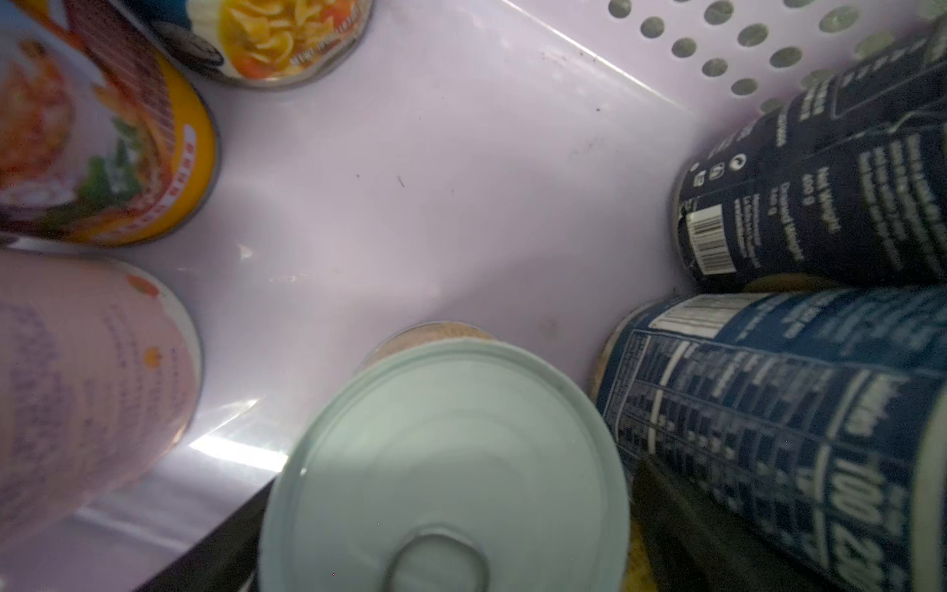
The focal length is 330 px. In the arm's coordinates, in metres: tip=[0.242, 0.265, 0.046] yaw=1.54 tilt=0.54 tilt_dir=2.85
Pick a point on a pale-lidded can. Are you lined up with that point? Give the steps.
Pale-lidded can: pixel (446, 451)
Where the gripper would land: (477, 477)
Offset right in the image ≈ -0.011 m
Offset up in the image ≈ 0.017 m
Image right, in the arm's axes = (cos(yaw), sin(yaw)) = (cos(1.54), sin(1.54)) = (0.031, 1.000)
Image up, in the arm's axes = (-sin(yaw), cos(yaw)) = (-1.000, 0.031)
Move = offset right × image right + offset up × image up = -0.011 × (0.031, 1.000) + 0.017 × (-1.000, 0.031) = (-0.017, -0.010) m
Goal = tip + move = (0.242, 0.265) + (-0.017, -0.010) = (0.225, 0.255) m
Distance to move = √((-0.017)² + (-0.010)²) = 0.01972 m
Lined up (within 0.02 m)? 0.01972 < 0.02, so yes
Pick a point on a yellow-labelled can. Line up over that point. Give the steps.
Yellow-labelled can: pixel (103, 128)
Where the gripper would land: (477, 477)
Offset right in the image ≈ -0.095 m
Offset up in the image ≈ 0.085 m
Image right, in the arm's axes = (cos(yaw), sin(yaw)) = (cos(1.54), sin(1.54)) = (0.031, 1.000)
Image up, in the arm's axes = (-sin(yaw), cos(yaw)) = (-1.000, 0.031)
Move = offset right × image right + offset up × image up = -0.095 × (0.031, 1.000) + 0.085 × (-1.000, 0.031) = (-0.088, -0.092) m
Goal = tip + move = (0.242, 0.265) + (-0.088, -0.092) = (0.154, 0.173) m
Distance to move = √((-0.088)² + (-0.092)²) = 0.127 m
Lined up to begin with (within 0.02 m)? 0.127 ≥ 0.02, so no
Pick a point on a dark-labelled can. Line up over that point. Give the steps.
Dark-labelled can: pixel (819, 194)
Where the gripper would land: (477, 477)
Offset right in the image ≈ 0.087 m
Offset up in the image ≈ 0.074 m
Image right, in the arm's axes = (cos(yaw), sin(yaw)) = (cos(1.54), sin(1.54)) = (0.031, 1.000)
Image up, in the arm's axes = (-sin(yaw), cos(yaw)) = (-1.000, 0.031)
Move = offset right × image right + offset up × image up = 0.087 × (0.031, 1.000) + 0.074 × (-1.000, 0.031) = (-0.071, 0.089) m
Goal = tip + move = (0.242, 0.265) + (-0.071, 0.089) = (0.171, 0.354) m
Distance to move = √((-0.071)² + 0.089²) = 0.114 m
Lined up to begin with (within 0.02 m)? 0.114 ≥ 0.02, so no
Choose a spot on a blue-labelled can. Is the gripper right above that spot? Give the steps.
Blue-labelled can: pixel (794, 409)
Where the gripper would land: (477, 477)
Offset right in the image ≈ 0.056 m
Offset up in the image ≈ 0.027 m
Image right, in the arm's axes = (cos(yaw), sin(yaw)) = (cos(1.54), sin(1.54)) = (0.031, 1.000)
Image up, in the arm's axes = (-sin(yaw), cos(yaw)) = (-1.000, 0.031)
Move = offset right × image right + offset up × image up = 0.056 × (0.031, 1.000) + 0.027 × (-1.000, 0.031) = (-0.025, 0.057) m
Goal = tip + move = (0.242, 0.265) + (-0.025, 0.057) = (0.217, 0.322) m
Distance to move = √((-0.025)² + 0.057²) = 0.062 m
Lined up (within 0.02 m)? 0.062 ≥ 0.02, so no
